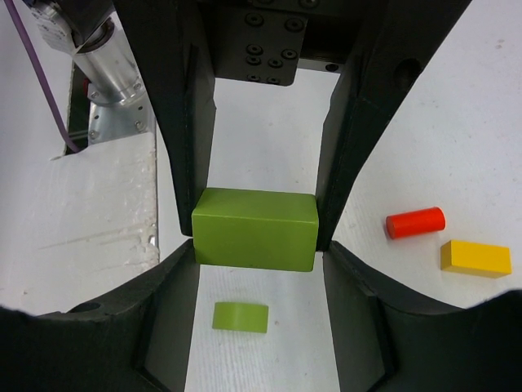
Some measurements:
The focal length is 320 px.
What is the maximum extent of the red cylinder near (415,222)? 2.3 in
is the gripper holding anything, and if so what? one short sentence It's holding a green rectangular block.
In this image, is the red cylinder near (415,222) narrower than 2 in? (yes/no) Yes
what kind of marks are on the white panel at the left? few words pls greyish scuffs and streaks
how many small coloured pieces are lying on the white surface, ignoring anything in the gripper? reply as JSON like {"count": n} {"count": 3}
